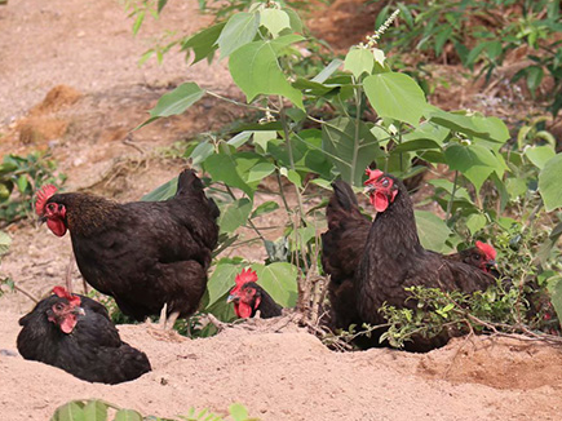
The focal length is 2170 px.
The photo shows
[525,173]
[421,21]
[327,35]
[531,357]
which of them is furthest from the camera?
[327,35]

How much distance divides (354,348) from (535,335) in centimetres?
132

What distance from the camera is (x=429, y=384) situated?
24.0 feet

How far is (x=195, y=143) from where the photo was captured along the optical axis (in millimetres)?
11710

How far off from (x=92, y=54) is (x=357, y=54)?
1230 cm

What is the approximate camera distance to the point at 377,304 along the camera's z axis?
863 centimetres

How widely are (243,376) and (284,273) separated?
2668mm

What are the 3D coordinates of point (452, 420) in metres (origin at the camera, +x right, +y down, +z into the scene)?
(0.53, 0.65, 6.69)

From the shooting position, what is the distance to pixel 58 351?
28.4 ft

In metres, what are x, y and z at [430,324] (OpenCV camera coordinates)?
(0.57, 0.43, 8.17)

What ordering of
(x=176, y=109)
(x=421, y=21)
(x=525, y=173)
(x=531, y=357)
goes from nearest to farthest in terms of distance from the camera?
(x=531, y=357), (x=176, y=109), (x=525, y=173), (x=421, y=21)

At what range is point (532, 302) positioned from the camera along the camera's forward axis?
30.4ft

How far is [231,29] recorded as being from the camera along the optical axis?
9.32 metres

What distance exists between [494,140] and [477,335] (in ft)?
5.94

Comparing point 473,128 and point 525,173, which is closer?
point 473,128

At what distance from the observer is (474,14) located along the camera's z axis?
746 inches

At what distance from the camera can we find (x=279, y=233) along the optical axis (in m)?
15.4

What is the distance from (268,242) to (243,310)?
1.02 m

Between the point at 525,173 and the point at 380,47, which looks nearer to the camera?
the point at 525,173

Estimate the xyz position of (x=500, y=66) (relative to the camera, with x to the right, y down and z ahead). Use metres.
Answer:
(1.72, -1.13, 16.96)

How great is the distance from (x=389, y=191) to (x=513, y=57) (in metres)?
10.0

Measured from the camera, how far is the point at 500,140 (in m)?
9.91

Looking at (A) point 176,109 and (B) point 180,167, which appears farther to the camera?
(B) point 180,167
